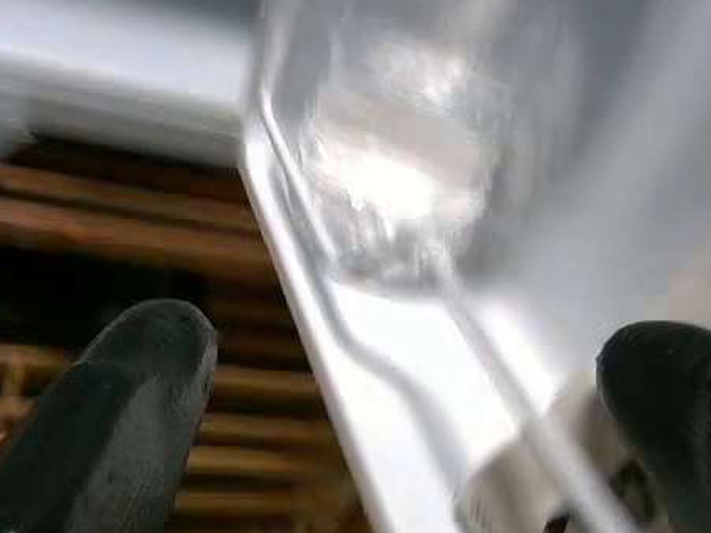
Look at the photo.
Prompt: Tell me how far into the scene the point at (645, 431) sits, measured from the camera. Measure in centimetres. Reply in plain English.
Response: The point at (645, 431) is at a depth of 8.9 centimetres.

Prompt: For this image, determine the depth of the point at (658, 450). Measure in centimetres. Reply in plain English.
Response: The distance from the camera to the point at (658, 450) is 8.6 centimetres.

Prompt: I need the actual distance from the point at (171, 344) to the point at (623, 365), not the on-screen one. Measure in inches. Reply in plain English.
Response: The real-world distance between the point at (171, 344) and the point at (623, 365) is approximately 2.6 inches.

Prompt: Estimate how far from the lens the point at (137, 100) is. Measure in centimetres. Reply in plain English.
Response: The camera sees the point at (137, 100) at a depth of 27.1 centimetres.

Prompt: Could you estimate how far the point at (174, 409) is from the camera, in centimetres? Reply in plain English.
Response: The depth of the point at (174, 409) is 8.2 centimetres.

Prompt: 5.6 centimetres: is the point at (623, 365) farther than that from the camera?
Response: yes

